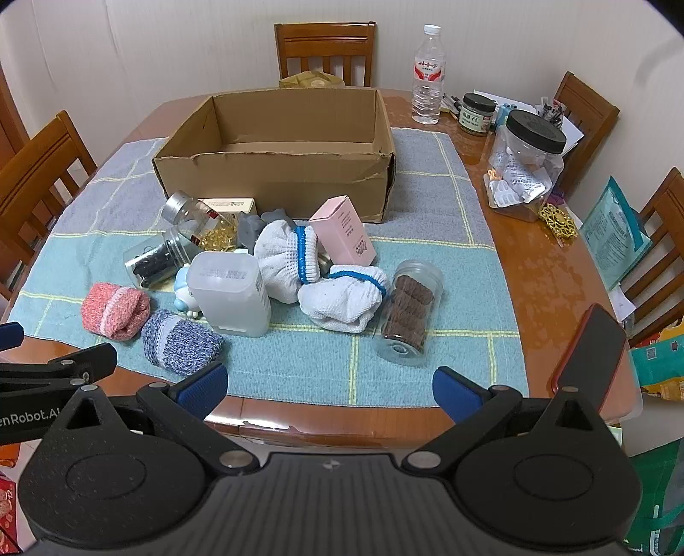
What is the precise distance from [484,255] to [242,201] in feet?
1.038

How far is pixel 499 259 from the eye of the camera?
37.1 cm

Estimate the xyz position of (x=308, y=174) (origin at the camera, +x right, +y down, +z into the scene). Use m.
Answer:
(-0.025, -0.134, 0.340)

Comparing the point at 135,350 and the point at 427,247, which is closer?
the point at 135,350

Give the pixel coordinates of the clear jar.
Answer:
[406,312]

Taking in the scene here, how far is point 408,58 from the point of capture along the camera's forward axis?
101.9 cm

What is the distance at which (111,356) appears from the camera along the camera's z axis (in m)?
0.145

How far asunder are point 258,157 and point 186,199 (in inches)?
3.85

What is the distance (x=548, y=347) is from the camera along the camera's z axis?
0.302 m

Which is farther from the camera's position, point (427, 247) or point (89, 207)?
point (89, 207)

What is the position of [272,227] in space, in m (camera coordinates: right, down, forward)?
(-0.059, -0.067, 0.317)

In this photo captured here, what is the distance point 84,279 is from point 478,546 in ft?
1.641

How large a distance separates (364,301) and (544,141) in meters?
0.320

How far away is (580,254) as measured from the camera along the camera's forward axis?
38.5cm

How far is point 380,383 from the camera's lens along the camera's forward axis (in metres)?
0.287

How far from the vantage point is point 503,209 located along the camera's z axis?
417 mm

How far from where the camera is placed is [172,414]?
0.230 feet

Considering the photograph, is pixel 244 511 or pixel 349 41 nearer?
pixel 244 511
